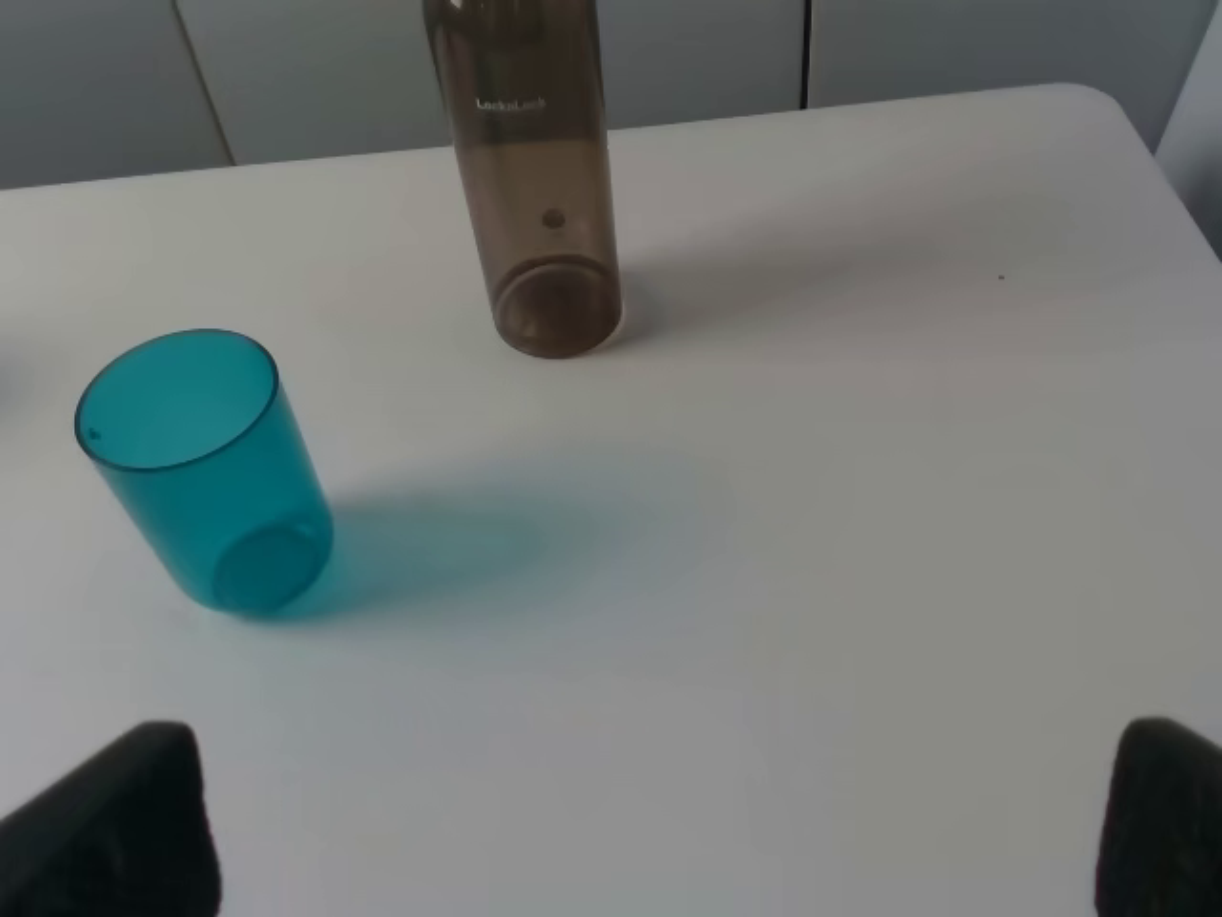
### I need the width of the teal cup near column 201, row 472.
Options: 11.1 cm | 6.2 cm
6.2 cm

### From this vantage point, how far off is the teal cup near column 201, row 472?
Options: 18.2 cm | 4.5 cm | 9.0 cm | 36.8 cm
36.8 cm

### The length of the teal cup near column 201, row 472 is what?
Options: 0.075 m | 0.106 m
0.106 m

